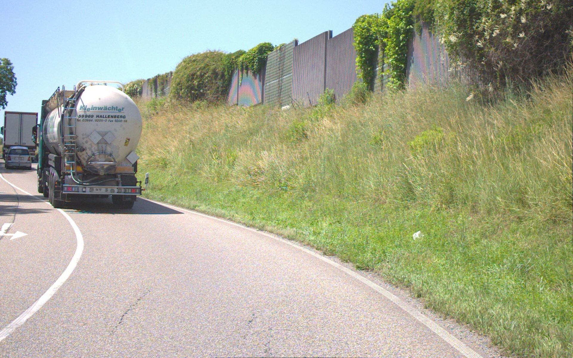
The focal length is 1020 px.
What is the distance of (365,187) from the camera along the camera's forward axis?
2520 centimetres

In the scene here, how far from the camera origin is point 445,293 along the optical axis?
1076 cm

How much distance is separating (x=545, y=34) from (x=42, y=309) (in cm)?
1420

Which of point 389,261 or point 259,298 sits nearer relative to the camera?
point 259,298

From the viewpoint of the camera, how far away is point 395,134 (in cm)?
2771

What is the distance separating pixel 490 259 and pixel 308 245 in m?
5.52

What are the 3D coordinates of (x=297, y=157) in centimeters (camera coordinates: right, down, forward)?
(42, -55, 3266)

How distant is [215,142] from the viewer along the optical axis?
1937 inches

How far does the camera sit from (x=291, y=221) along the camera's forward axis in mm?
23739

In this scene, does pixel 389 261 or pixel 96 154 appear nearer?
pixel 389 261

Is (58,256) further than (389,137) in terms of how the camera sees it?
No

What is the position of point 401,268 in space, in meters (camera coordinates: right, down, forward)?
(1.53, 1.21, 13.39)

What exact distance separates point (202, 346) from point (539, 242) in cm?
697

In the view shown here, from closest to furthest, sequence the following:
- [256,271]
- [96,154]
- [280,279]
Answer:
[280,279], [256,271], [96,154]

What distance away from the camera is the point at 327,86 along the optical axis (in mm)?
47307

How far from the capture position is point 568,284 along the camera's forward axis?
38.4 ft

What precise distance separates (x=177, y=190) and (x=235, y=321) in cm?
3206

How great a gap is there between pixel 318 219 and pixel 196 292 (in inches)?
478

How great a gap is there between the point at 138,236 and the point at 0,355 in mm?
12698

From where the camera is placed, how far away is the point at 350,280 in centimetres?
1297

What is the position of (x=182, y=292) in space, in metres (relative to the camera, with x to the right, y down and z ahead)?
(-1.17, 1.33, 11.71)

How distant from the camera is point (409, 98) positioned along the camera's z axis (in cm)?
2953

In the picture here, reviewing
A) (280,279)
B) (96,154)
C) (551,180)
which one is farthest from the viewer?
(96,154)
